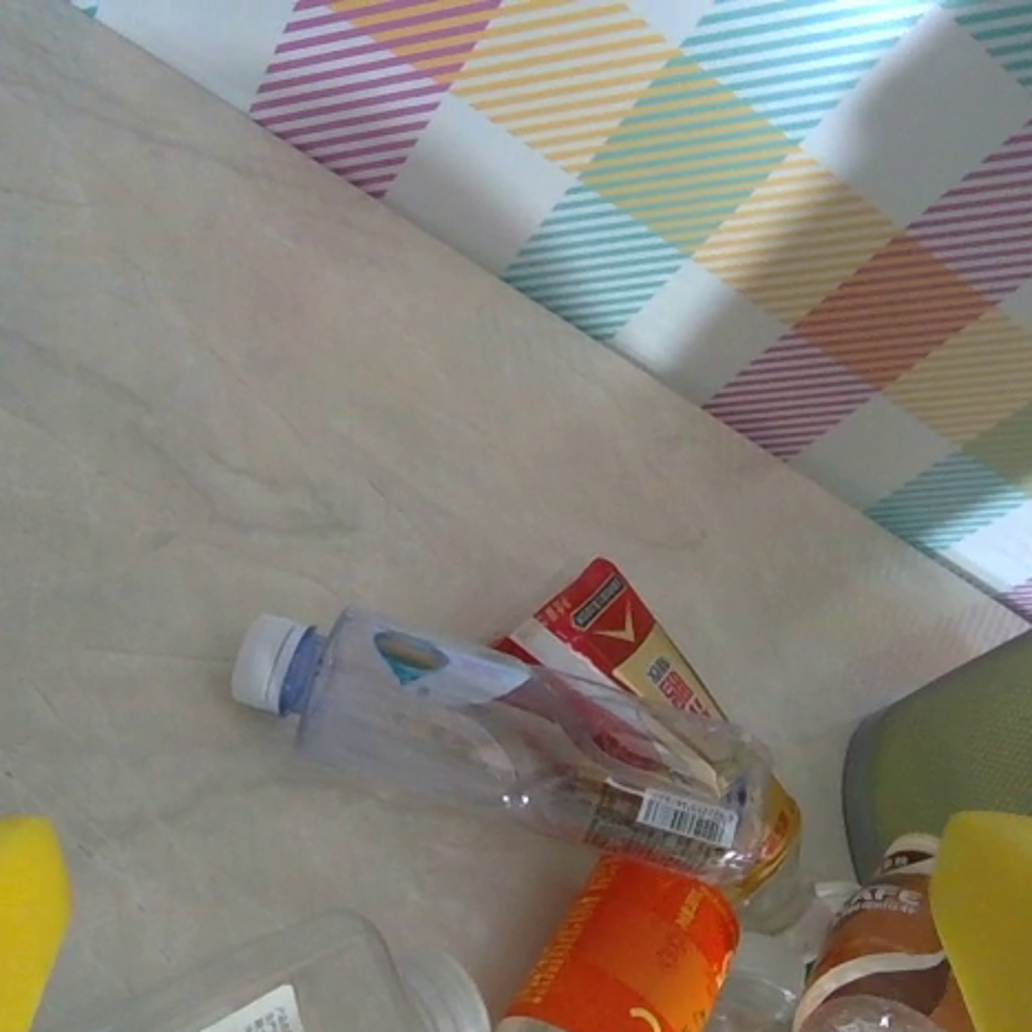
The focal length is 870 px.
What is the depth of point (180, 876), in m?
0.269
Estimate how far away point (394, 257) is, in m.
0.497
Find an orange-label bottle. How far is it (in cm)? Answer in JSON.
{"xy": [637, 973], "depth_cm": 27.6}
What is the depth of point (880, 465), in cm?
64.6
